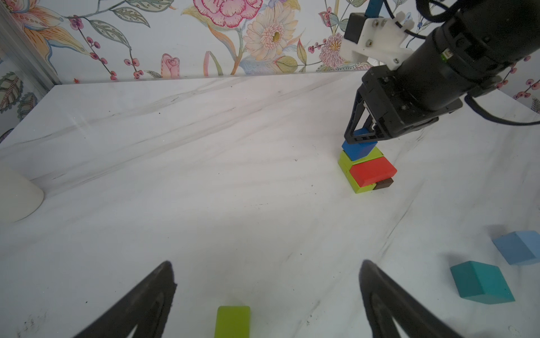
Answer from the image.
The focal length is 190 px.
farther of the red block at pixel (373, 172) and the teal block at pixel (480, 282) = red block
3D distance between the spot at (65, 78) and the yellow-green block at pixel (233, 322) (inches) = 25.2
d(the red block at pixel (373, 172), the spot at (315, 63)) (inches) = 15.8
estimated depth of the yellow-green block at pixel (233, 322) (inches) = 6.6
dist the spot at (440, 39) to the teal block at pixel (480, 282) (inches) = 9.0
